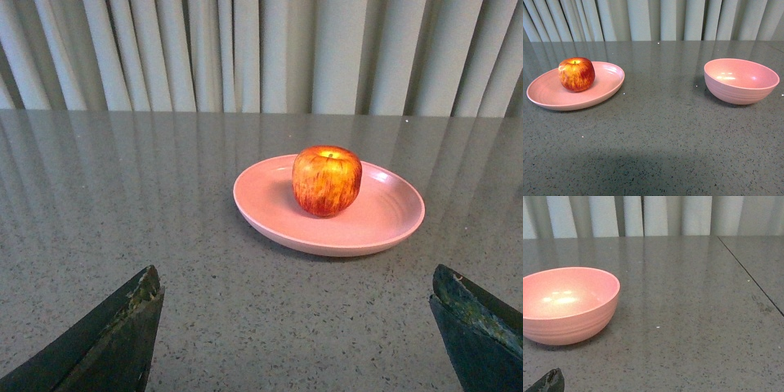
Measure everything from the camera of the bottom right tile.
<question>How far away from the viewer does the bowl at column 559, row 305 sit? Answer in cm.</question>
<answer>~38.4 cm</answer>
<question>What distance is point column 752, row 200 from the camera at? Answer in cm.</question>
<answer>~72.2 cm</answer>
<question>From this vantage point, how far off is point column 725, row 215? Answer in cm.</question>
<answer>~72.8 cm</answer>
<question>Report the depth value at point column 668, row 231. Answer in cm.</question>
<answer>~75.1 cm</answer>
<question>Need the farther of point column 621, row 315 and point column 716, row 213 from the camera.</question>
<answer>point column 716, row 213</answer>
<question>What's the depth to point column 638, row 347? Answer in cm.</question>
<answer>~31.2 cm</answer>
